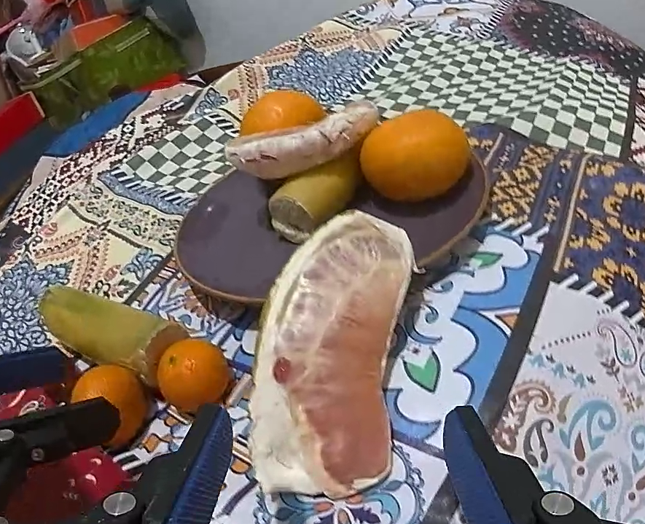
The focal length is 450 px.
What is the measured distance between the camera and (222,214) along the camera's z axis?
300 mm

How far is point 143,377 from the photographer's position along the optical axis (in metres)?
0.195

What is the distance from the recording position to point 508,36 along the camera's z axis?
0.449 metres

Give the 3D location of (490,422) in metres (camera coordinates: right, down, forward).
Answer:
(0.063, 0.059, 0.152)

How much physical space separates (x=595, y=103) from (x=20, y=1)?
226.0 centimetres

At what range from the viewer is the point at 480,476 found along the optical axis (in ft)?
0.275

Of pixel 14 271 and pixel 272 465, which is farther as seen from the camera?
pixel 14 271

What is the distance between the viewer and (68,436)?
0.430 ft

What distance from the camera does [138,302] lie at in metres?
0.264

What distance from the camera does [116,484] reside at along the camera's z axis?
0.165m

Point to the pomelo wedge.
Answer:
[334,355]

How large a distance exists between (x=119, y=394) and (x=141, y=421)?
1.8 centimetres

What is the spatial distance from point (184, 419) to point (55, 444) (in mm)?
72

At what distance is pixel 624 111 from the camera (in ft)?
1.026

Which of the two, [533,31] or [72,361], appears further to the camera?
[533,31]

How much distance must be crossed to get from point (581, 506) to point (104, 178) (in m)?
0.405

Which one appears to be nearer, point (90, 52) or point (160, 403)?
point (160, 403)

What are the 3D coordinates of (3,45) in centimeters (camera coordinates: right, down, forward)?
(-136.2, -97.1, 141.5)
